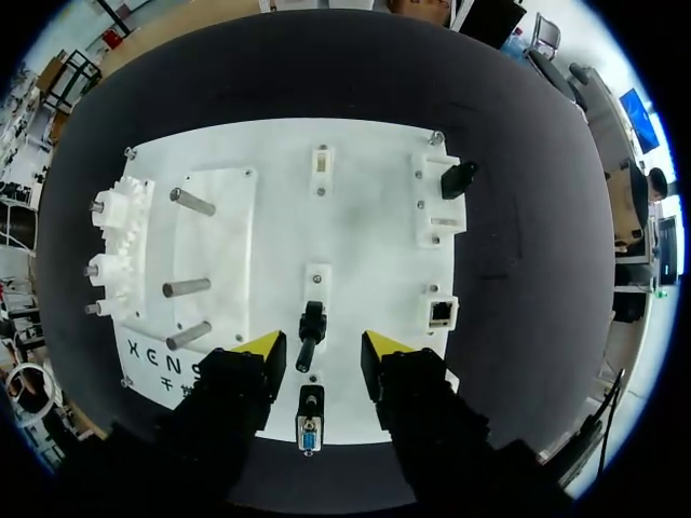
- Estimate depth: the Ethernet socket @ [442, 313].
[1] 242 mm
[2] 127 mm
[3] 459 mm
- 2
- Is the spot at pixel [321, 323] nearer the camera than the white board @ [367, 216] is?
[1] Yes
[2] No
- 1
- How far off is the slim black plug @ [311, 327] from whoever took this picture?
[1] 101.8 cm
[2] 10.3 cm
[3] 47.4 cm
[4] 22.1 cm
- 2
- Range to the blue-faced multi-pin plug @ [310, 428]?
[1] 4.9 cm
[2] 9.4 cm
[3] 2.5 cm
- 2
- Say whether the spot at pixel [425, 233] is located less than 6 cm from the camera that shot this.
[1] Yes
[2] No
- 2
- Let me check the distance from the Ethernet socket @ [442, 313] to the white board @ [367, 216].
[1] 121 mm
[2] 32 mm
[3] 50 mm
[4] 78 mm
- 4
